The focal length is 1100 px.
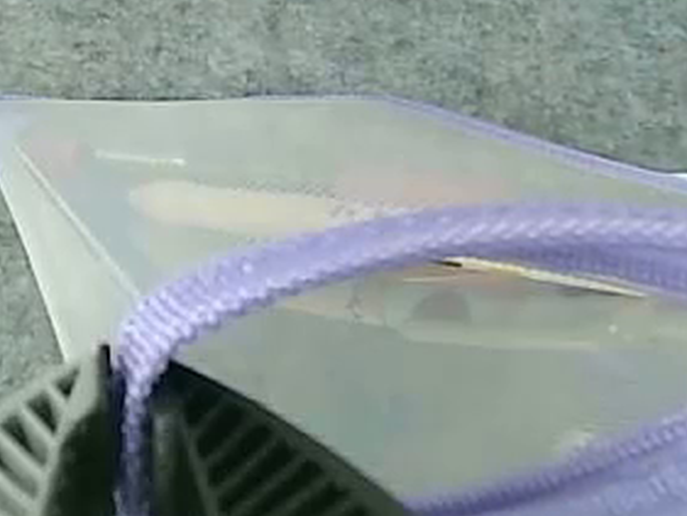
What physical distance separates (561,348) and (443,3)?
120 mm

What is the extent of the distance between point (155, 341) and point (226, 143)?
0.203 m

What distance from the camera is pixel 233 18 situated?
1.121 feet

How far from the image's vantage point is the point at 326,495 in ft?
0.351

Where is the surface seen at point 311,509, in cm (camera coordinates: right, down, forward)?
(-0.3, 2.4, 10.5)

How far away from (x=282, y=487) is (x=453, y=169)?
9.46 inches

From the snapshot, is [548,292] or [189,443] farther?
[548,292]

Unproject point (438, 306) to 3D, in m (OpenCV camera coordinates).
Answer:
(0.027, 0.014, 0.321)

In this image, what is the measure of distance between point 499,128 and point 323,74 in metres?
0.057

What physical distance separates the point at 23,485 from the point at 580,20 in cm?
30.3

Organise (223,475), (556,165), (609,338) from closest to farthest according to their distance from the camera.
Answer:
(223,475)
(609,338)
(556,165)

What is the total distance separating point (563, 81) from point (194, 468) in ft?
0.901

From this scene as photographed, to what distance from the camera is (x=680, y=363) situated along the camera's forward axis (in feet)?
1.043

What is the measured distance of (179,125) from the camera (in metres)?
0.324

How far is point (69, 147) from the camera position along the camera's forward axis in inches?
12.35

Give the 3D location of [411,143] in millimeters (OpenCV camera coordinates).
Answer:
(21, -35, 341)

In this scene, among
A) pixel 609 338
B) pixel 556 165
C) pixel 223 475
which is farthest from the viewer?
pixel 556 165

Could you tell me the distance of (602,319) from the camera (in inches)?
12.46

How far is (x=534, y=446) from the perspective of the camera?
303 millimetres

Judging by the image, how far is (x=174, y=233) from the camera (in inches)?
12.27

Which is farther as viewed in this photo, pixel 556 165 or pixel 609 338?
pixel 556 165

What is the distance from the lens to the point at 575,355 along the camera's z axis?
0.312 meters
